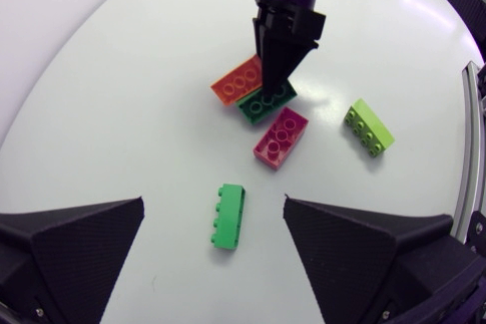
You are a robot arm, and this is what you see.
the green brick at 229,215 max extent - 2.5 inches
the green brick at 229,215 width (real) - 0.9 inches
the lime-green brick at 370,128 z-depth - 7.9 inches
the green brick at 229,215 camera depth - 8.3 inches
